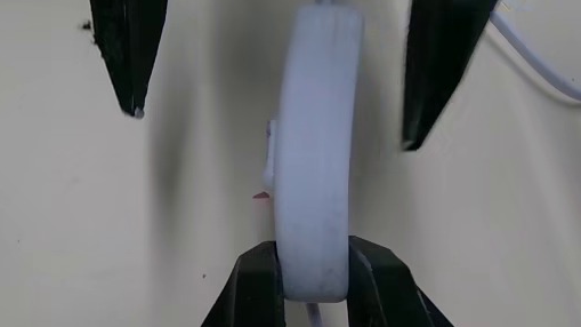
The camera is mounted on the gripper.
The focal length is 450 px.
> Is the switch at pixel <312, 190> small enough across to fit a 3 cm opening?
yes
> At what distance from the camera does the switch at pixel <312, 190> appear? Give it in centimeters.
8.1
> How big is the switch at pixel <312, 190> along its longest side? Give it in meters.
0.054
